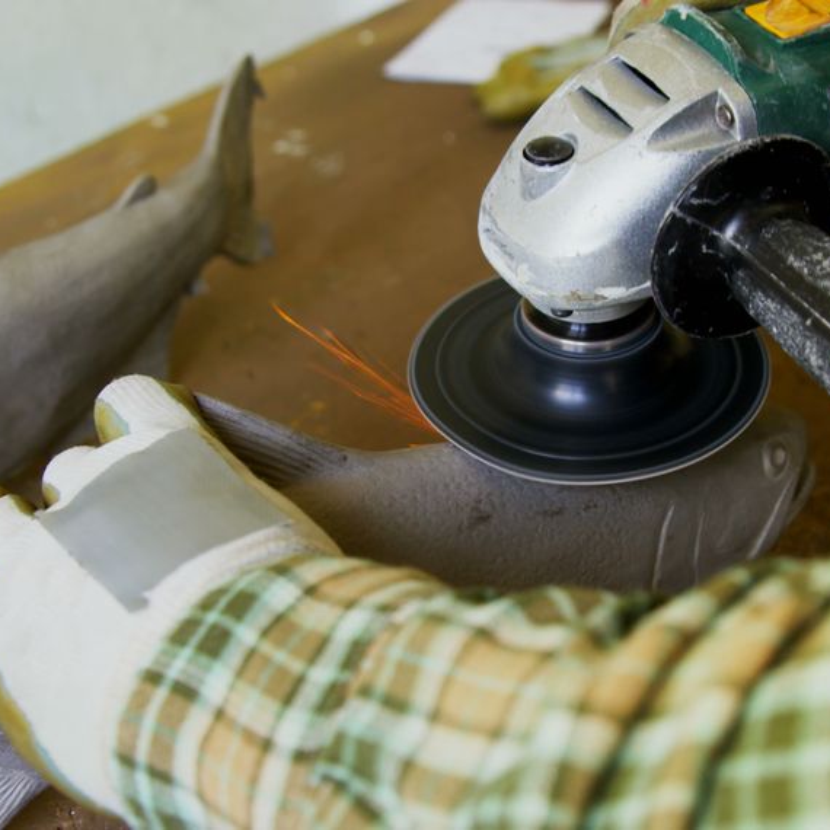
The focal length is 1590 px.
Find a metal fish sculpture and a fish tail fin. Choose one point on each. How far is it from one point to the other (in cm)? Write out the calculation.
Metal fish sculpture: pixel (533, 514), depth ≈ 56.0 cm
Fish tail fin: pixel (239, 165), depth ≈ 82.1 cm
Gap across the image ≈ 22.4 cm
Depth gap = 82.1 - 56.0 = 26.1 cm
Straight-line distance = sqrt(gap across the image^2 + depth gap^2) = sqrt(22.4^2 + 26.1^2) = 34.4 cm
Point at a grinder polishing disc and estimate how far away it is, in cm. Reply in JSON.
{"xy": [580, 390], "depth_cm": 53.9}
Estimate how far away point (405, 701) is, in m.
0.391
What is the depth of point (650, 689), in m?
0.362
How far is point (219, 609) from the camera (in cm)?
42.7
